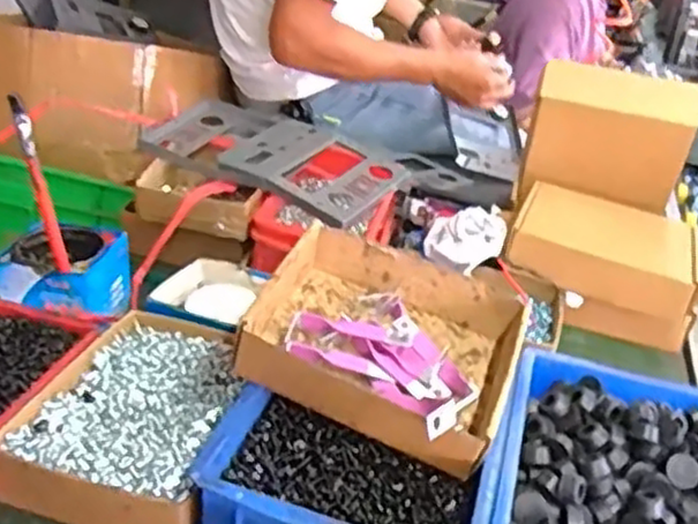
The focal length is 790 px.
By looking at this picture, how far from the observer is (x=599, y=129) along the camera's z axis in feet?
3.45

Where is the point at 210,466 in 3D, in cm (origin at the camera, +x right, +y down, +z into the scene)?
(-9.9, 14.6, 56.9)

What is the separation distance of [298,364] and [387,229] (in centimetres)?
41.5

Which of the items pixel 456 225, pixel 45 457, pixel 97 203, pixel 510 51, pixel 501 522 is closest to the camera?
pixel 501 522

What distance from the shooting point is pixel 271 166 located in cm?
94.4

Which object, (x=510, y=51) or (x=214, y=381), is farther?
(x=510, y=51)

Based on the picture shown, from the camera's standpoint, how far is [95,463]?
0.60 metres

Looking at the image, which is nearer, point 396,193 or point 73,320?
point 73,320

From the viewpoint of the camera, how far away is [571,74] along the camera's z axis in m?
1.03

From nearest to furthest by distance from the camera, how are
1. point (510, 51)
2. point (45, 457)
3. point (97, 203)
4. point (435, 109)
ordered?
1. point (45, 457)
2. point (97, 203)
3. point (435, 109)
4. point (510, 51)

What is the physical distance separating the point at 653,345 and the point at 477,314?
298 millimetres

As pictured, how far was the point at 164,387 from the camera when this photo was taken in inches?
28.41

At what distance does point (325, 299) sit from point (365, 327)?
0.06 meters

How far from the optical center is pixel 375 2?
1356 mm

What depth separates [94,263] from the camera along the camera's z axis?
0.77m

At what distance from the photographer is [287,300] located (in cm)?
72.5

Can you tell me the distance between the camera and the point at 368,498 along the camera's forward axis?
1.997 feet

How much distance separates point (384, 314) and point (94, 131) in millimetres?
659

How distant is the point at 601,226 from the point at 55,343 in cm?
66.4

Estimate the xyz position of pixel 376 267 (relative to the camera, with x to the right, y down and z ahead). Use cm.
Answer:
(2.7, 0.5, 75.8)

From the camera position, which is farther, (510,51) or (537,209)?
(510,51)

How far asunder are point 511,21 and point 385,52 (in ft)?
2.28

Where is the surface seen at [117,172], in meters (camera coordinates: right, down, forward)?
(-0.363, -0.140, 1.255)
